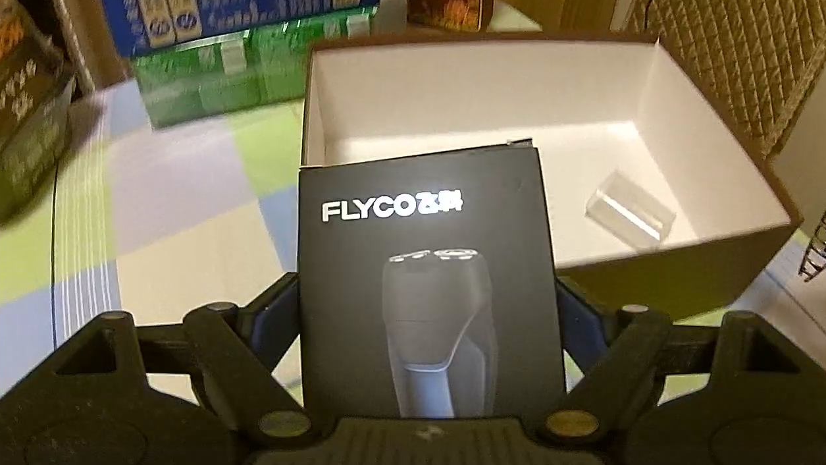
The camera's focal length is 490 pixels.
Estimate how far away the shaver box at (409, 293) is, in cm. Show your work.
Physical size ≈ 6.5 cm
Edges: (301, 304), (554, 280)
Apparent size = √((554 − 301)² + (304 − 280)²) = 254 px
Distance = focal length × physical size ÷ apparent size = 490 × 6.5 ÷ 254 = 12.5 cm
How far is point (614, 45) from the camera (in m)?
0.444
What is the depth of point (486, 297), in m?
0.116
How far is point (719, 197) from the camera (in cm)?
37.2
